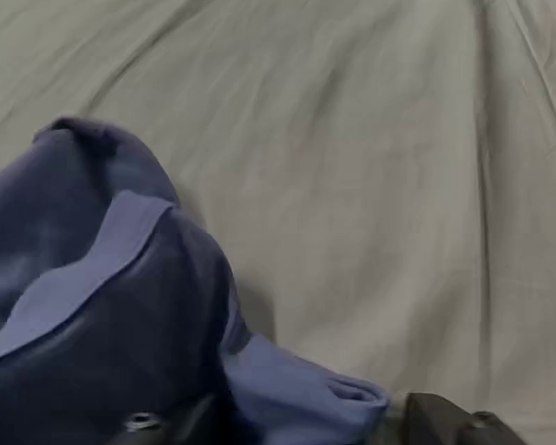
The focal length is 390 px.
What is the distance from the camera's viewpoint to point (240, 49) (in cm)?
21.1

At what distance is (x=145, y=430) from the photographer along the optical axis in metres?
0.081

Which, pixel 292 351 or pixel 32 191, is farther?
pixel 32 191

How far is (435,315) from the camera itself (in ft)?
0.376

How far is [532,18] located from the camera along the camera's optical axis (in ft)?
0.812

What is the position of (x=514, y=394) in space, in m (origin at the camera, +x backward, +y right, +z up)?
(-0.097, 0.071, -0.052)

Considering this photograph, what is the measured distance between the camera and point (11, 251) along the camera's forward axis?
0.130m

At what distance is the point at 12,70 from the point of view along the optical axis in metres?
0.228

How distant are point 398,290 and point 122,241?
3.35 inches

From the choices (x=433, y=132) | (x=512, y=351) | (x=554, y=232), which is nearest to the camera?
(x=512, y=351)

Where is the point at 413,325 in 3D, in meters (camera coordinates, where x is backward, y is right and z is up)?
(-0.113, 0.041, -0.032)

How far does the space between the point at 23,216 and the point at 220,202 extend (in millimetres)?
80

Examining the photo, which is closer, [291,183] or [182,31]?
[291,183]

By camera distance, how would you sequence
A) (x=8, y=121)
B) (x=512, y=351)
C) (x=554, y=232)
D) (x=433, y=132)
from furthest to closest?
(x=8, y=121) > (x=433, y=132) > (x=554, y=232) > (x=512, y=351)

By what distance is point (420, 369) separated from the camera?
10.5 centimetres

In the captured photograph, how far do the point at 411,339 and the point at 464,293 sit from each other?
25 millimetres

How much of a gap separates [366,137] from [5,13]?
0.405 metres

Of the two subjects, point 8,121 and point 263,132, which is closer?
point 263,132

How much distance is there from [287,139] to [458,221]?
0.077 meters

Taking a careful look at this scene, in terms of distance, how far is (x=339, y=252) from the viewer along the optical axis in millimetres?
130

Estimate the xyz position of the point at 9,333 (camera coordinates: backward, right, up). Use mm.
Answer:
(-84, -70, -28)

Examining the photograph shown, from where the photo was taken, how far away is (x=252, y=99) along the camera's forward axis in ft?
0.597

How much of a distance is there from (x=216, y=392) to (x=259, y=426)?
0.053ft
